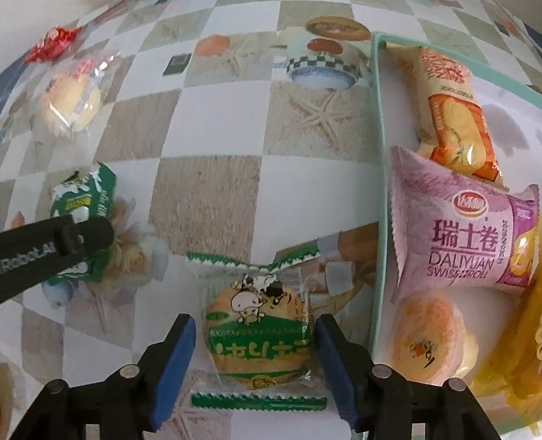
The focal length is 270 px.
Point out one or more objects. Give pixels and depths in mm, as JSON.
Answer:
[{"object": "tray", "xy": [405, 116], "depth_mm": 145}, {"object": "Swiss roll packet", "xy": [462, 238], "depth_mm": 89}, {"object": "wrapped round cake", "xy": [258, 342], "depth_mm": 101}]

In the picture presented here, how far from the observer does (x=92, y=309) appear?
5.50 inches

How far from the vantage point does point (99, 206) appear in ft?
0.443

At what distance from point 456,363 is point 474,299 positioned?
62 mm

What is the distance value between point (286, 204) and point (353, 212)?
0.118 ft

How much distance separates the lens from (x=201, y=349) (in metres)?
0.127

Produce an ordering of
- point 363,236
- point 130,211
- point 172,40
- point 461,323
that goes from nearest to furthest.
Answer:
point 461,323 → point 363,236 → point 130,211 → point 172,40

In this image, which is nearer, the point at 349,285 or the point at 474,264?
the point at 474,264

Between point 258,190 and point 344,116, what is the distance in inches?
2.83

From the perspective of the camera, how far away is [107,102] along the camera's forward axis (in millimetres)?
187

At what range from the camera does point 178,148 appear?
0.161 meters

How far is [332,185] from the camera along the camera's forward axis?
0.143m

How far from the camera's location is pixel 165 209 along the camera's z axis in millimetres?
150

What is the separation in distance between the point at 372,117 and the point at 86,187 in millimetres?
179

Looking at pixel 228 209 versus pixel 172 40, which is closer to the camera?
pixel 228 209

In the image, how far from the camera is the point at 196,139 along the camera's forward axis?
0.528ft

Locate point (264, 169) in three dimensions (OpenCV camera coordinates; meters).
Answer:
(-0.003, -0.028, 0.149)

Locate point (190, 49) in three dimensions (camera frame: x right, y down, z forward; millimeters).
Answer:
(-64, -148, 189)
